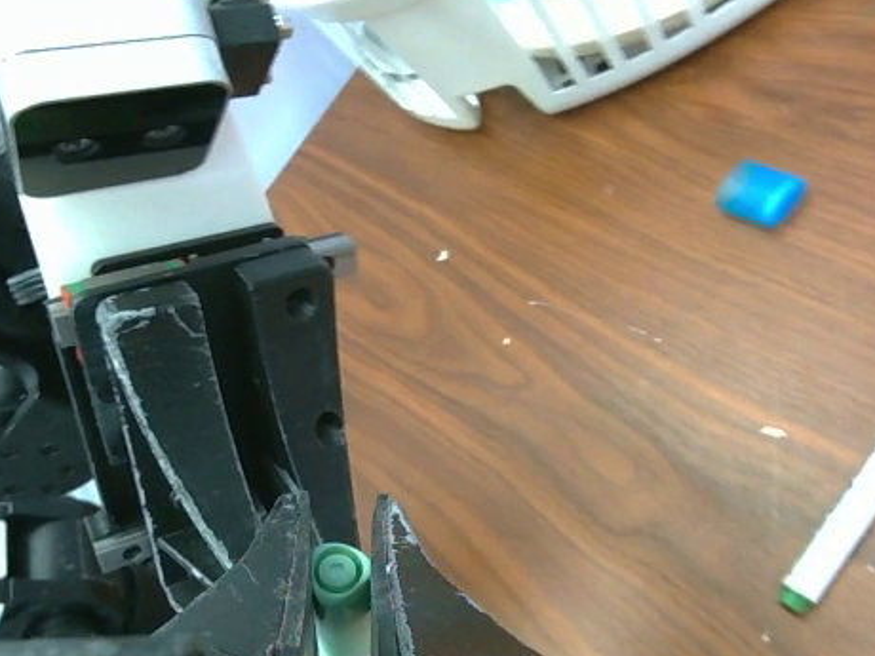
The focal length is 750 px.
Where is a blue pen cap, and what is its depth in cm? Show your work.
Location: (759, 194)
Opposite edges: (722, 180), (796, 207)
Size in pixels = √((796 - 722)² + (207 - 180)²) = 79 px
Physical size ≈ 3.5 cm
Depth = focal length × physical size / size in pixels = 750 × 3.5 / 79 = 33.2 cm
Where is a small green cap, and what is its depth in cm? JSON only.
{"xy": [797, 603], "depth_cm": 29.3}
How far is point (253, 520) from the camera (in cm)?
18.0
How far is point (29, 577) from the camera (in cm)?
37.7
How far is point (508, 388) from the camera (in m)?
0.42
